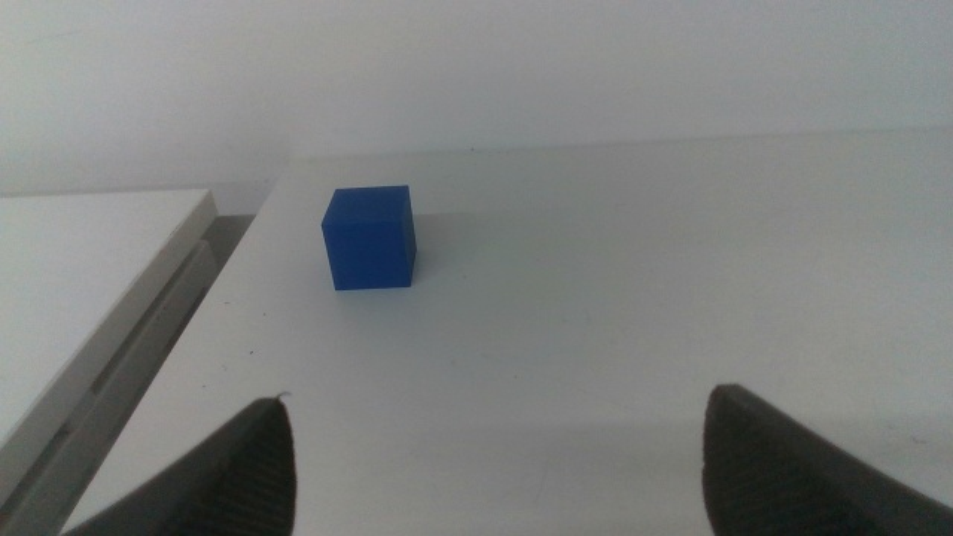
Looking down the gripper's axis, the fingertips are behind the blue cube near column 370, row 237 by 11.4 in.
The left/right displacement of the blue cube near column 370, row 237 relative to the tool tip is 2.7 in to the left.
